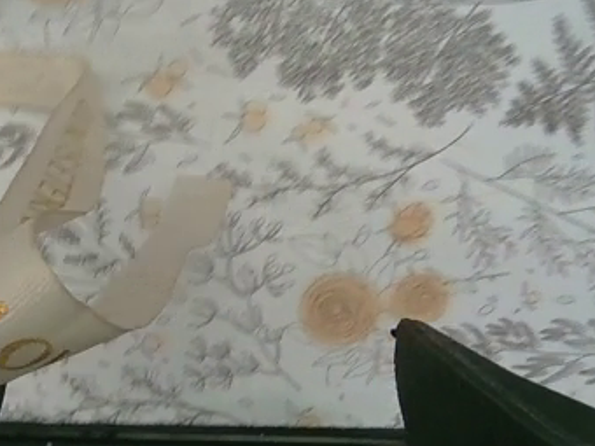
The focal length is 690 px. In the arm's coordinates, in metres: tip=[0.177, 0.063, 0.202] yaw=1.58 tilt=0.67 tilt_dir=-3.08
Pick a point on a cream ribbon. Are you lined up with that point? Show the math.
Cream ribbon: pixel (0, 317)
Where the gripper would land if it went straight down: (219, 205)
Offset right in the image ≈ -0.032 m
Offset up in the image ≈ 0.014 m (measured in the arm's xy plane; from this camera angle, the point appears below the landing spot)
Image right, in the arm's axes = (cos(yaw), sin(yaw)) = (cos(1.58), sin(1.58)) = (-0.009, 1.000)
Image up, in the arm's axes = (-sin(yaw), cos(yaw)) = (-1.000, -0.009)
Move = offset right * image right + offset up * image up = -0.032 * (-0.009, 1.000) + 0.014 * (-1.000, -0.009) = (-0.014, -0.032) m
New position = tip + move = (0.177, 0.063) + (-0.014, -0.032) = (0.163, 0.031) m
Distance to move = sqrt((-0.014)^2 + (-0.032)^2) = 0.035 m
Lined up (within 0.02 m)? 0.035 >= 0.02, so no
